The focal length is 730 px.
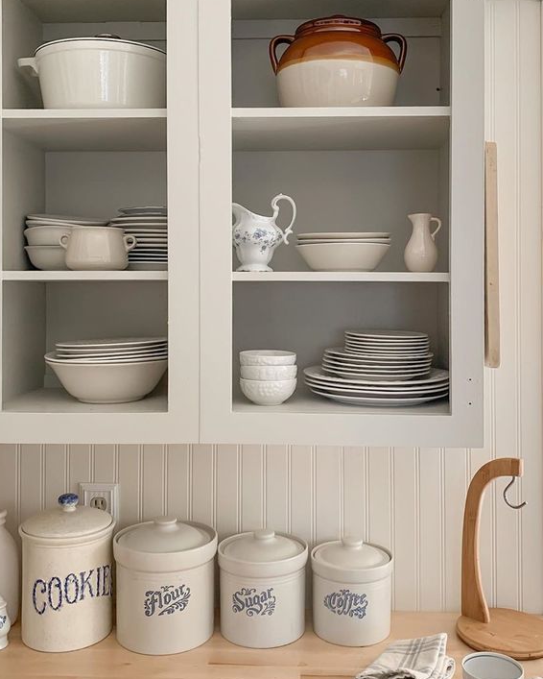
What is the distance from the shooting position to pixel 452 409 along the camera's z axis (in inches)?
47.6

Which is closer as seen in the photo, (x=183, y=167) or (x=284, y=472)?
(x=183, y=167)

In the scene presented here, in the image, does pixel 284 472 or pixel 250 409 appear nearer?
pixel 250 409

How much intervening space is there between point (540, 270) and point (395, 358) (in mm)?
441

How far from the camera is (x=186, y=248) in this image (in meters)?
1.21

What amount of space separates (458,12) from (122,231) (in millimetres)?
687

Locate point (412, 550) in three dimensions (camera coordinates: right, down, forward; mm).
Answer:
(297, 445, 1535)

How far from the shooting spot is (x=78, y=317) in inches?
60.5

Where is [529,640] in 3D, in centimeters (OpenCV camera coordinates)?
(48, 56, 137)

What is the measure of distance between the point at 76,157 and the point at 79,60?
1.02 ft

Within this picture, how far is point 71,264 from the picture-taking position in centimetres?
127

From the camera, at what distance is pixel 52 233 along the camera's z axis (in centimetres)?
132

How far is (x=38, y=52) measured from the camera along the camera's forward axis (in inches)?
49.9

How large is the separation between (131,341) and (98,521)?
348 millimetres

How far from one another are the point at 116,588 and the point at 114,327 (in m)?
0.52

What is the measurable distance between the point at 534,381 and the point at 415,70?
27.2 inches

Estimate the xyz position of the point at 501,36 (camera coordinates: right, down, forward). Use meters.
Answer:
(0.48, -0.63, 1.49)

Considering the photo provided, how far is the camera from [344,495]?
60.5 inches

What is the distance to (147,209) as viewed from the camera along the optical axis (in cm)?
135

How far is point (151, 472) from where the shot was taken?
61.1 inches

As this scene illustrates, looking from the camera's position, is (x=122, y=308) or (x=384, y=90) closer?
(x=384, y=90)
